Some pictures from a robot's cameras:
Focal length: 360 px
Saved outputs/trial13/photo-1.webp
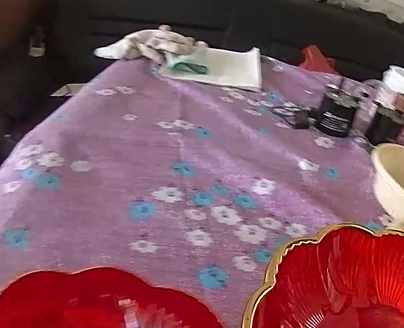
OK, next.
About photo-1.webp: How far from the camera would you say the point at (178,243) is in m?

0.287 metres

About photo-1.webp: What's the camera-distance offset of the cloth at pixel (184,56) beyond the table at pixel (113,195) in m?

0.302 metres

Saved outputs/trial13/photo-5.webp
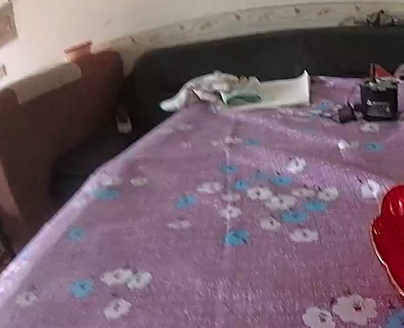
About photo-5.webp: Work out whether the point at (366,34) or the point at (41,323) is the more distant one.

the point at (366,34)

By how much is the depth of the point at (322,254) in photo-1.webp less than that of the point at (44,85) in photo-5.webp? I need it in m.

1.246 metres

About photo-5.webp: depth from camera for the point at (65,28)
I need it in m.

2.019 metres

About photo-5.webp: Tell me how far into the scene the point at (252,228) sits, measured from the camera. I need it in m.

0.291 metres

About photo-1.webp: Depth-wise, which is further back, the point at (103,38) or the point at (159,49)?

the point at (103,38)

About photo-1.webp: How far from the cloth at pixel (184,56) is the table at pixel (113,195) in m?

0.376 metres

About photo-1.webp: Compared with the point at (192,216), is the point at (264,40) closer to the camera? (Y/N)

N

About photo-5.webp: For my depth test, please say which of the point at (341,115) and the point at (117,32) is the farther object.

the point at (117,32)

